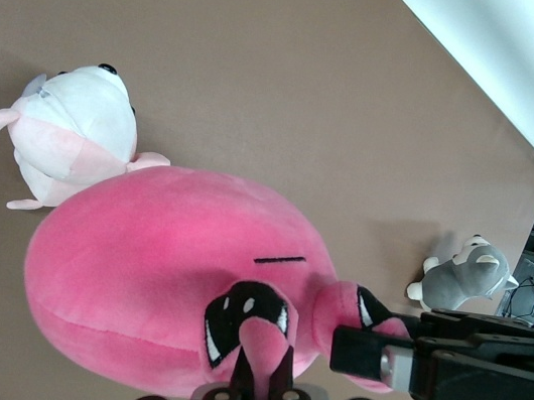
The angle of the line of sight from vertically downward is 31°.
